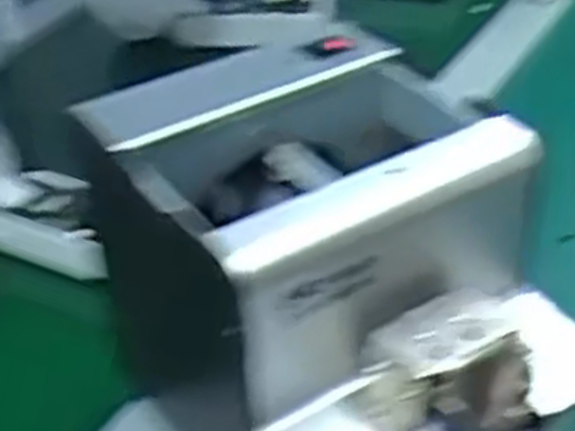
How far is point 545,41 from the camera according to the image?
0.701 m

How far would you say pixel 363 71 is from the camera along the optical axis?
0.392 metres

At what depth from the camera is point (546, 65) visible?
2.190ft

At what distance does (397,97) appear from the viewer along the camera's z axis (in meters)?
0.396

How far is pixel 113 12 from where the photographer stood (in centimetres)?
73.6

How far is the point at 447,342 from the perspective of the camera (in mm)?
340

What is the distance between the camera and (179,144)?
1.190 feet

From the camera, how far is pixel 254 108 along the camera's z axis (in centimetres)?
37.3

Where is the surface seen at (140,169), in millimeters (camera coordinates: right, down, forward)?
(-49, -15, 346)

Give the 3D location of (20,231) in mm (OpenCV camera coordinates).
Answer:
(-141, 9, 547)

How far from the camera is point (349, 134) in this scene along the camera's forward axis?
1.317 feet

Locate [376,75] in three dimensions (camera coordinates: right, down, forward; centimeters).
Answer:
(3.5, -5.4, 39.4)
